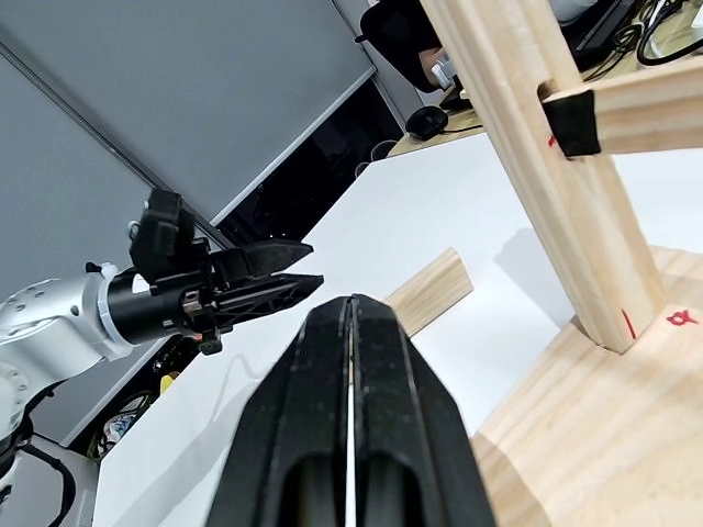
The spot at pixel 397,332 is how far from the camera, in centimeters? Approx. 7.6cm.
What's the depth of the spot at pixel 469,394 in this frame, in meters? Approx. 0.215m.
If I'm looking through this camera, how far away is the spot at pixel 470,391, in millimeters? Approx. 216mm.
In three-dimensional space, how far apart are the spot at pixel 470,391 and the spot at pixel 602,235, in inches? Approx. 4.8in.
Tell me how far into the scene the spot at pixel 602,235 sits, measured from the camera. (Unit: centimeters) Approx. 14.0cm.
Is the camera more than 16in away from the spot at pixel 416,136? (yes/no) Yes.
